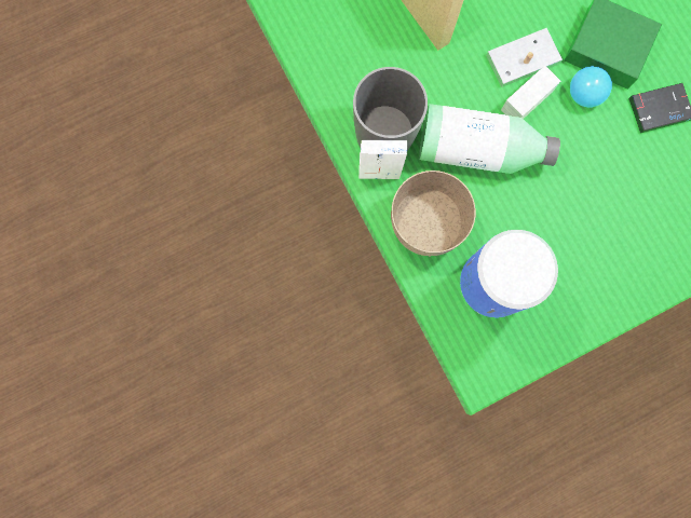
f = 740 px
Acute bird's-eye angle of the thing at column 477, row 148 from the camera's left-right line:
9°
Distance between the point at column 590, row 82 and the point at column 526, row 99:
7 centimetres
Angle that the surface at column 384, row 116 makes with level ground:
0°
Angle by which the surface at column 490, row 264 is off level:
0°
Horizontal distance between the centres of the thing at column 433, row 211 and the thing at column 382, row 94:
11 centimetres
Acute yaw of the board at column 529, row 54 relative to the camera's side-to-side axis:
23°
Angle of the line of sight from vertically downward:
9°
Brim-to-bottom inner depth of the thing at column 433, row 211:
5 centimetres
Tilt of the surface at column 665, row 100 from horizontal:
0°
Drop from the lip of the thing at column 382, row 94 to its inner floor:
9 centimetres
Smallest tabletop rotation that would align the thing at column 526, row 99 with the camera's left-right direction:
43°
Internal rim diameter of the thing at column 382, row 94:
7 centimetres
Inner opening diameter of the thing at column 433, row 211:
8 centimetres
